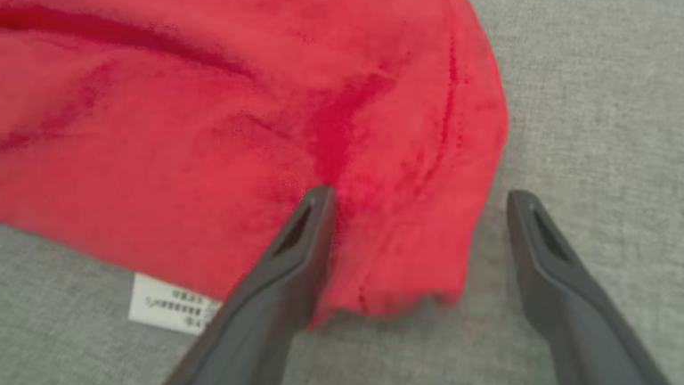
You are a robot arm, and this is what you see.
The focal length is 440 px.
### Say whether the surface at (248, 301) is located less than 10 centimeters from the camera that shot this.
yep

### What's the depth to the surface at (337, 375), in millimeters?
Maybe 93 millimeters.

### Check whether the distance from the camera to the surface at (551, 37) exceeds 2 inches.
yep

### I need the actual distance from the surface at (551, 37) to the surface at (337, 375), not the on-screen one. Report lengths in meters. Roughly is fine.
About 0.13 meters.

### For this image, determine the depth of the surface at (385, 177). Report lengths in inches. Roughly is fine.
The depth is 4 inches.

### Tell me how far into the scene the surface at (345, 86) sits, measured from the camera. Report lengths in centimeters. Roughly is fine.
The surface at (345, 86) sits about 11 centimeters away.

